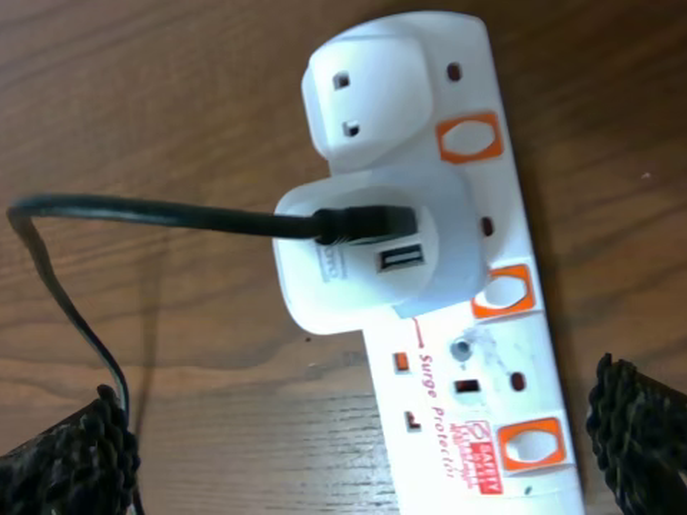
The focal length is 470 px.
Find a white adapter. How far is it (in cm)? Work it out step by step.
Pixel: (404, 109)
Edges: (288, 305), (532, 255)
Size in pixels = √((532 - 288)² + (305 - 255)²) = 249 px
Actual size ≈ 8.5 cm
Depth = focal length · actual size / size in pixels = 470 · 8.5 / 249 = 16.0 cm
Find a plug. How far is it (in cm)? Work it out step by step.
Pixel: (388, 279)
Edges: (278, 264), (478, 229)
Size in pixels = √((478 - 278)² + (264 - 229)²) = 203 px
Actual size ≈ 6.4 cm
Depth = focal length · actual size / size in pixels = 470 · 6.4 / 203 = 14.8 cm
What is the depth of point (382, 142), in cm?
16.6
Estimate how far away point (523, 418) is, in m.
0.159
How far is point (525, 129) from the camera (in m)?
0.175
